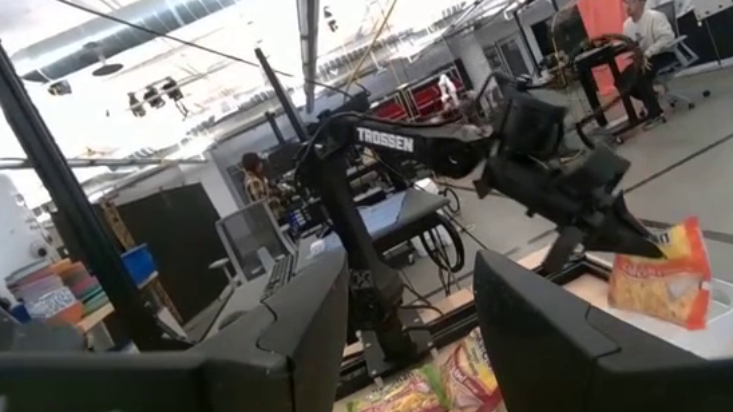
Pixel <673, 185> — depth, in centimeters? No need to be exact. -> 313 centimeters
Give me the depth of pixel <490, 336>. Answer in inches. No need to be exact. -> 4 inches
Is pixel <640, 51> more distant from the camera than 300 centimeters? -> Yes
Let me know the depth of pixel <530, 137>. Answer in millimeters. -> 486 millimeters
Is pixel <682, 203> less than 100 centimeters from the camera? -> No
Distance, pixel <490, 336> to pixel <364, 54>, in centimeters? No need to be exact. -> 506 centimeters
